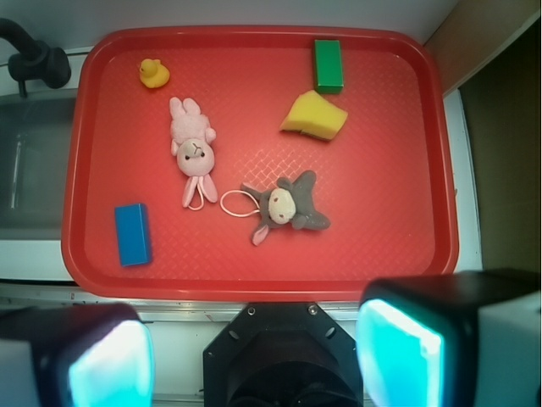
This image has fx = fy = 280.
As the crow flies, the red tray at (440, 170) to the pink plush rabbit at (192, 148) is 268 millimetres.
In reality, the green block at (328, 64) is 32 millimetres wide.
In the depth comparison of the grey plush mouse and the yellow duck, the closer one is the grey plush mouse.
